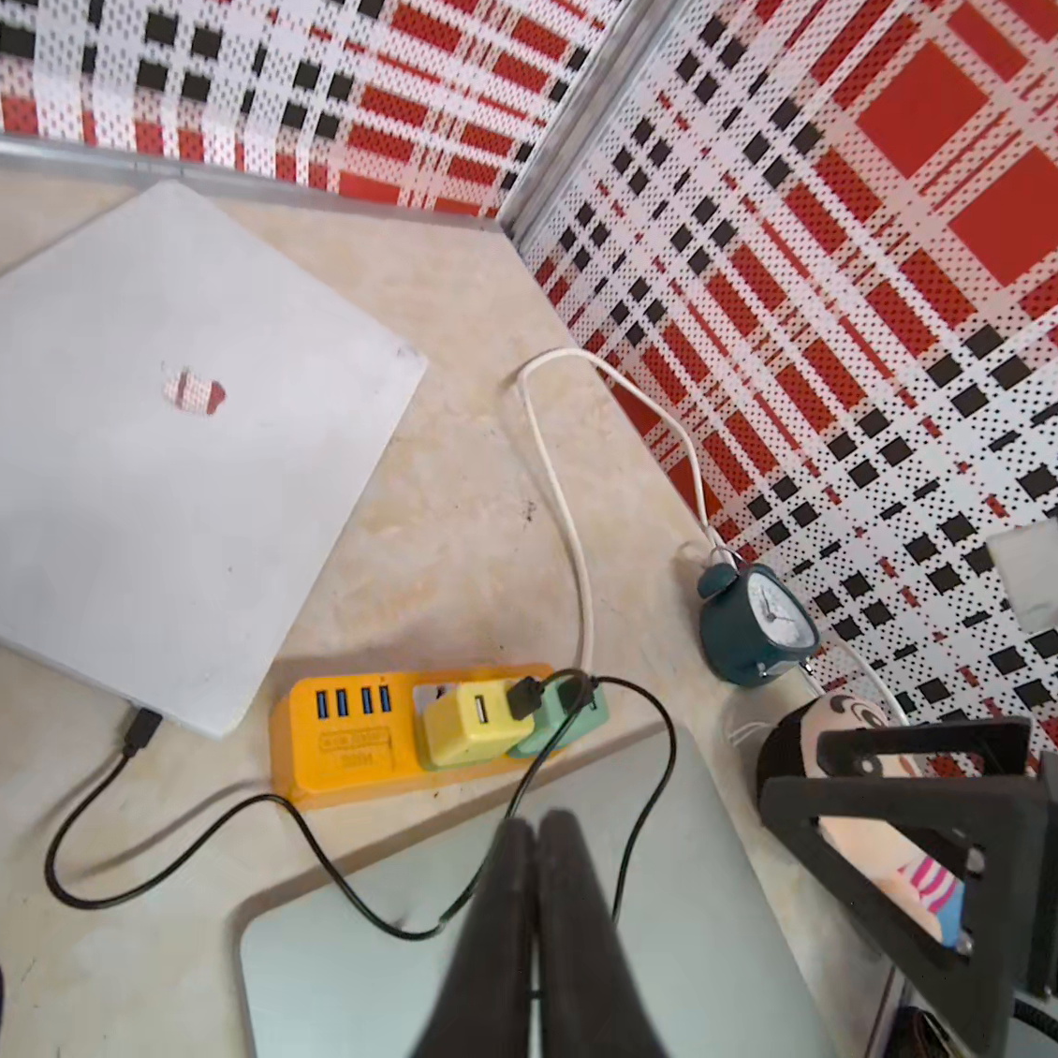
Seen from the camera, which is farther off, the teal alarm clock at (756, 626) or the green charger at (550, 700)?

The teal alarm clock is further away.

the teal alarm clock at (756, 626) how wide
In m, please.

I'd estimate 0.087 metres.

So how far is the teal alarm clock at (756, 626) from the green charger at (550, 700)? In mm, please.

Looks like 245 millimetres.

